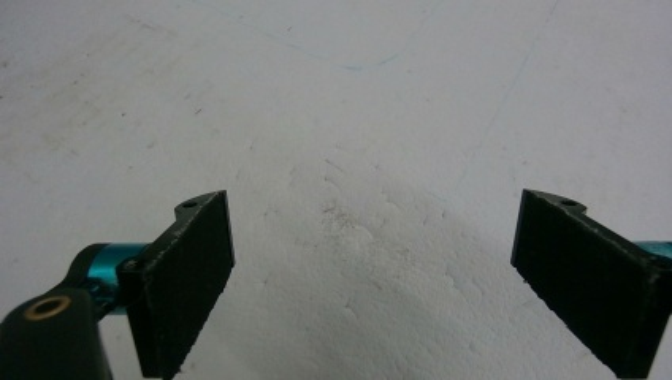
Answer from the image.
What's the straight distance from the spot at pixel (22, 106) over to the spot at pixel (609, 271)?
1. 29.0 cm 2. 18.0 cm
1
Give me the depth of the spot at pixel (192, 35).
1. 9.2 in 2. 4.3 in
1
